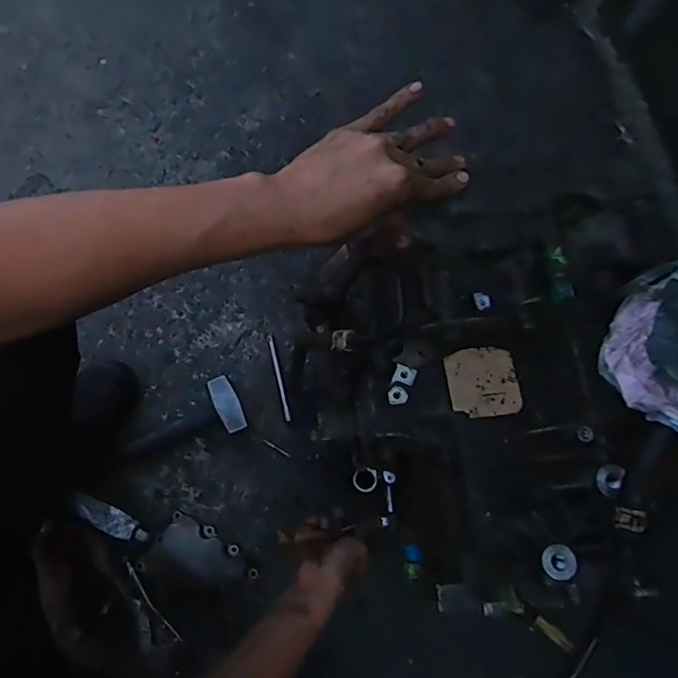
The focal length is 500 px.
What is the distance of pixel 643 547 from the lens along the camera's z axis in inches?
15.80

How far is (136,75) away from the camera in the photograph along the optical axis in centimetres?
97.4

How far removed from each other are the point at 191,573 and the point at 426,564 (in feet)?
1.075

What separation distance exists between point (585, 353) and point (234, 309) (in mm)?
551

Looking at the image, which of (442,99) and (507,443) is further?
(442,99)

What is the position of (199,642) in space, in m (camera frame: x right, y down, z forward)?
(-0.201, 0.436, 0.661)

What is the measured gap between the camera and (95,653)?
578 mm

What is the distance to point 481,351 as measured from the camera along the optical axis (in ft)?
1.610

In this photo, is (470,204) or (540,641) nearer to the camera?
(470,204)

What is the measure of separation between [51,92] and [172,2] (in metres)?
0.310

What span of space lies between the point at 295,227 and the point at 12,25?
103.7 centimetres

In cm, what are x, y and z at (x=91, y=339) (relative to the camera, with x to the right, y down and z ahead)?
(-41.5, 0.1, 79.3)

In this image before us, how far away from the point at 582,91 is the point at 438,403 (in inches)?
32.67

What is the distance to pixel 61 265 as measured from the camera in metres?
0.283

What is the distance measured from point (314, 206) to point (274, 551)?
54.0 centimetres

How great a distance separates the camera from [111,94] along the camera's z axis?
3.126ft

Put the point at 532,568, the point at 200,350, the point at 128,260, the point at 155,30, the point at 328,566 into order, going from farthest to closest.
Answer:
the point at 155,30 → the point at 200,350 → the point at 328,566 → the point at 532,568 → the point at 128,260

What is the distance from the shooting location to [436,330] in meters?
0.462

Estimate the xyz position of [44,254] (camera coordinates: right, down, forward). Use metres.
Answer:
(-0.171, -0.049, 0.275)

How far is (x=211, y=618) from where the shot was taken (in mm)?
675

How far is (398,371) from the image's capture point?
0.464 metres

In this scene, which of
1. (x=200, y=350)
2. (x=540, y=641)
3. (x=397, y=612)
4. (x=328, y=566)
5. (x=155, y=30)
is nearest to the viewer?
(x=540, y=641)
